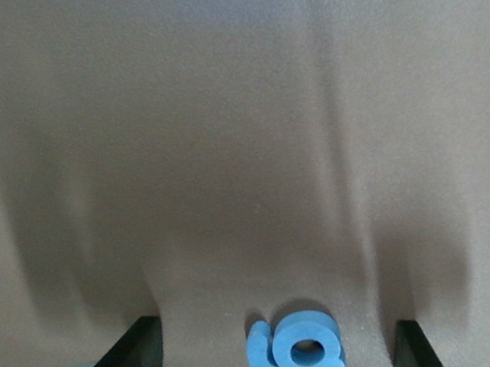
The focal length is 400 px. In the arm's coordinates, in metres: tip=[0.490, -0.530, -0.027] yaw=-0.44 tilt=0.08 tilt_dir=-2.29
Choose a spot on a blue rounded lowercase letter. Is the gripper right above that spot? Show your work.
Blue rounded lowercase letter: at (297, 349)
Spot straight below the gripper: (279, 339)
Gap right in the picture ≈ 0.009 m
Gap up in the picture ≈ 0.007 m (as if seen from straight overhead; perspective puts the point's pixel below the landing spot)
Picture right, in the arm's axes = (cos(yaw), sin(yaw)) = (cos(-0.44), sin(-0.44)) = (0.905, -0.426)
Picture up, in the arm's axes = (-sin(yaw), cos(yaw)) = (0.426, 0.905)
Move = gap right · picture right + gap up · picture up = 0.009 · (0.905, -0.426) + 0.007 · (0.426, 0.905) = (0.011, 0.003) m
New position = tip + move = (0.490, -0.530) + (0.011, 0.003) = (0.501, -0.527) m
Distance to move = √(0.011² + 0.003²) = 0.011 m
Lined up (within 0.02 m)? 0.011 < 0.02, so yes
